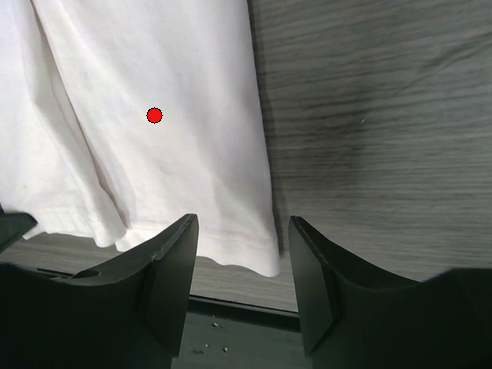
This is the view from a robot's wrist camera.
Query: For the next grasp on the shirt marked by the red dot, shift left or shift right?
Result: Left
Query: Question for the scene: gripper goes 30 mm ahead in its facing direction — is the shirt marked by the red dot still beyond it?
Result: Yes
